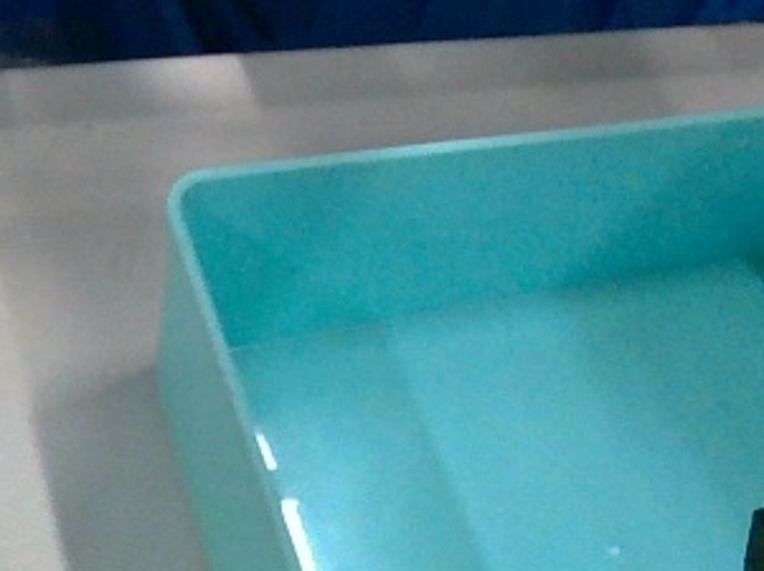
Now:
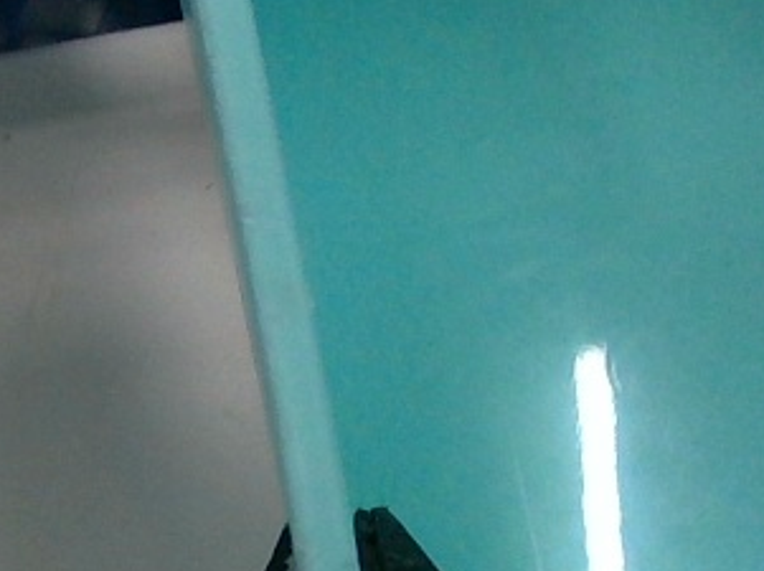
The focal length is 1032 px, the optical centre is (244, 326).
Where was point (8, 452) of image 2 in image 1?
[100, 355]
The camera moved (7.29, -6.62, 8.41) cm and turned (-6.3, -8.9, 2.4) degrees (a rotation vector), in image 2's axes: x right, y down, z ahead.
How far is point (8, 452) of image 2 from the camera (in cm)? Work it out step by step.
Same point in image 1: (100, 355)
Lens distortion: small
With the camera's turn undone = (100, 355) rotated by (6.3, 8.9, -2.4) degrees = (260, 244)
Disparity in x = 260 - 8 = 252 px
Pixels from centre = 260 - 244 = 16 px
Depth = (focal length × move right - pixels from centre × move ahead) / disparity = (1032 × 7.29 - 16 × 8.41) / 252 = (7523.28 - 134.56) / 252 = 7388.72 / 252 = 29.3 cm
